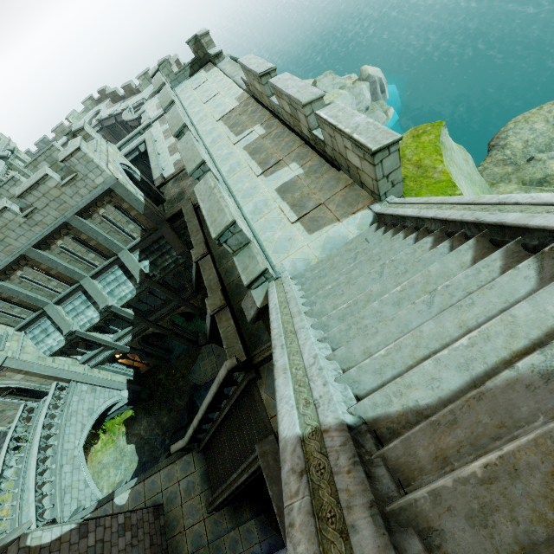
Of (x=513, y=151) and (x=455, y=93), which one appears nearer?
(x=513, y=151)

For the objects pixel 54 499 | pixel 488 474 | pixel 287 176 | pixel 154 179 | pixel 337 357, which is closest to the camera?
pixel 488 474

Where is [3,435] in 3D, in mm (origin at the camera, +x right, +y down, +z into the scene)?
(-28392, 16513, 28797)

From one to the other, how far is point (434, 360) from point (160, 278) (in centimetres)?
1917

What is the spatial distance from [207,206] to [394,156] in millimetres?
4116

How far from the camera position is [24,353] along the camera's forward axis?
18.7 meters

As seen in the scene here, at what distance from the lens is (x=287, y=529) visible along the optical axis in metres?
1.55

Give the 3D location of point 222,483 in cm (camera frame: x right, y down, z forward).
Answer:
(-241, 905, 1215)

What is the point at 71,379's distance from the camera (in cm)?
2036

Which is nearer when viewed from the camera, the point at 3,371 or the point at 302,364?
the point at 302,364

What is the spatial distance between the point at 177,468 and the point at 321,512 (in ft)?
53.5

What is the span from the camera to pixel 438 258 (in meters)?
3.37

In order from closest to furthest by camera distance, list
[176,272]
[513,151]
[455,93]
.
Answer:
[513,151]
[176,272]
[455,93]

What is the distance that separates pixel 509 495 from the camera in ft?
4.26

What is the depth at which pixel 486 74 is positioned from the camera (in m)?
42.5

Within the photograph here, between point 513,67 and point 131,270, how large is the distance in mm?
57868

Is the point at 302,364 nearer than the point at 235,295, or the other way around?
the point at 302,364

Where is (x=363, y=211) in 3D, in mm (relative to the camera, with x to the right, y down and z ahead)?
(1930, -1464, 6207)

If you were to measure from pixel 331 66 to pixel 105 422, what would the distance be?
81261mm

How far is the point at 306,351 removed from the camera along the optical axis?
295 centimetres

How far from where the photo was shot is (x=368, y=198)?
20.7 feet

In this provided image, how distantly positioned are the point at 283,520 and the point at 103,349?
19.8 meters

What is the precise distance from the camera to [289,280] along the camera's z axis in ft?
18.0
